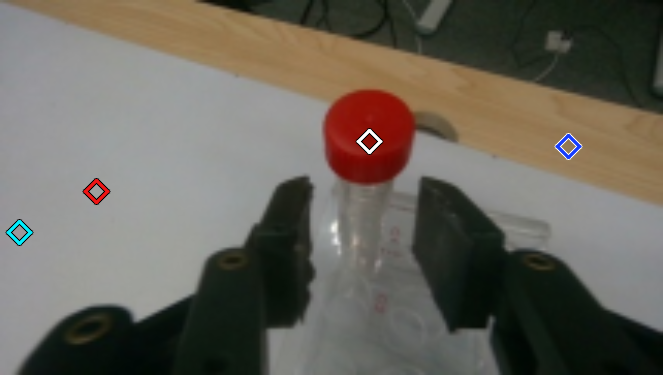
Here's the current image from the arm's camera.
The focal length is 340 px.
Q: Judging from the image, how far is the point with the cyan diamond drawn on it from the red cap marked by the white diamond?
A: 25.1 cm
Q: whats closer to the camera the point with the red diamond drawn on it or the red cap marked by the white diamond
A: The red cap marked by the white diamond
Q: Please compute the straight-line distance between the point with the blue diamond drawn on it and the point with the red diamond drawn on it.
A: 32.6 cm
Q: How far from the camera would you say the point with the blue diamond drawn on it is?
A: 23.9 cm
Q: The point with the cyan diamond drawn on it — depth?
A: 21.3 cm
